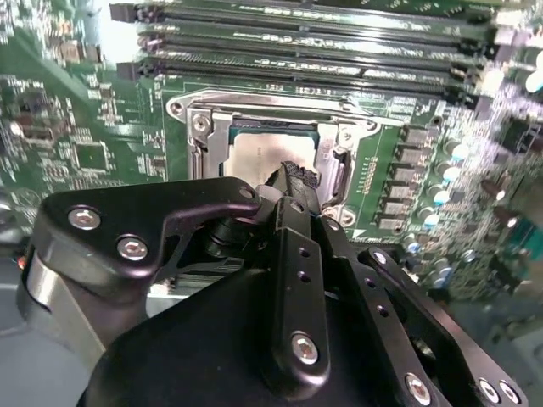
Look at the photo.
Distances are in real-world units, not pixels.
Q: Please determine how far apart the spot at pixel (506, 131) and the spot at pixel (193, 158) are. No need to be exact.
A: 157 millimeters
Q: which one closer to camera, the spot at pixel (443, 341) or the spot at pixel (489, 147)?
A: The spot at pixel (443, 341)
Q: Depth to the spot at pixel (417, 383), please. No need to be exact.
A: 66 millimeters
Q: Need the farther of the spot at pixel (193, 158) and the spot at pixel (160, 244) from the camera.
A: The spot at pixel (193, 158)
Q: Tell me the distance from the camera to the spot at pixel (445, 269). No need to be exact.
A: 205 millimeters
